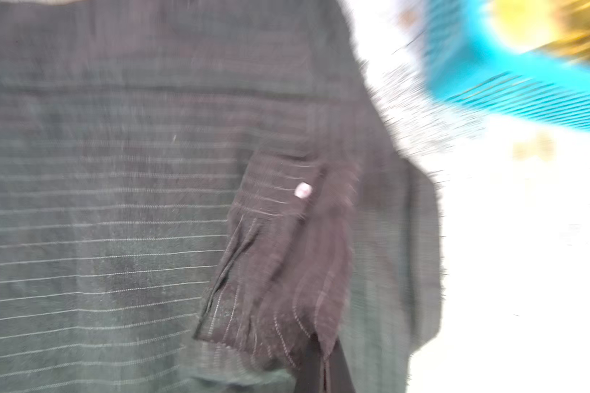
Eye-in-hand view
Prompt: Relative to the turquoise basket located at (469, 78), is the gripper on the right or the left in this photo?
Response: left

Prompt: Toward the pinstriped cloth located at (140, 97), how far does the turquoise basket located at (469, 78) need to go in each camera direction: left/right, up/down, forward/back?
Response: left 26.8 cm / down 1.9 cm / back 0.8 cm

